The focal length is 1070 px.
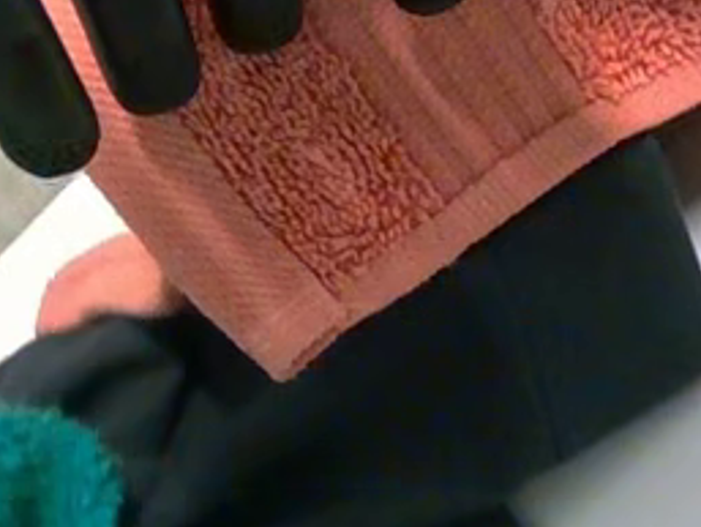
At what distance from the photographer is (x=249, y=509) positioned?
0.600 ft

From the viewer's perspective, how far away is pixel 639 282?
0.547 ft

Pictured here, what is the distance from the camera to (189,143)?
0.161 metres

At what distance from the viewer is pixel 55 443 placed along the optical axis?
0.586 feet

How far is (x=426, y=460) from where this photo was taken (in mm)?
171

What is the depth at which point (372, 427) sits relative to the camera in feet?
0.578

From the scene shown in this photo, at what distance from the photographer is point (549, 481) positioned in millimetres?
174

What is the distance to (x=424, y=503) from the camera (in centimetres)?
16.9

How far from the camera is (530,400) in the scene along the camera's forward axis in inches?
6.59
